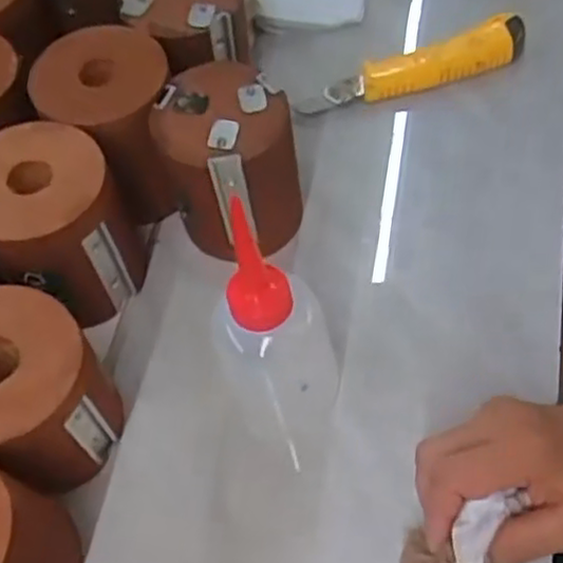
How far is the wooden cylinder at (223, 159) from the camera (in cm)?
46.4
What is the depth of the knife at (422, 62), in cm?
55.6
